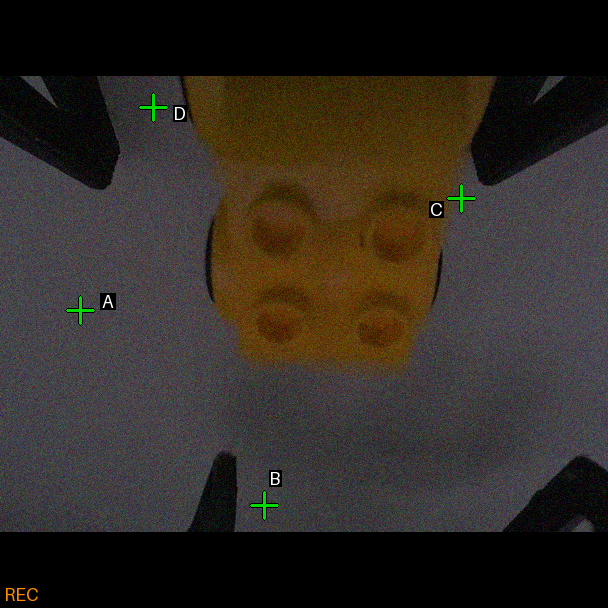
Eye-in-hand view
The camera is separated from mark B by 225 millimetres.
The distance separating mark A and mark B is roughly 160 millimetres.
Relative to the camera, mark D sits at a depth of 99 millimetres.
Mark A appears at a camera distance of 142 millimetres.
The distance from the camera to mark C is 109 millimetres.
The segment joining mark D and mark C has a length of 91 millimetres.
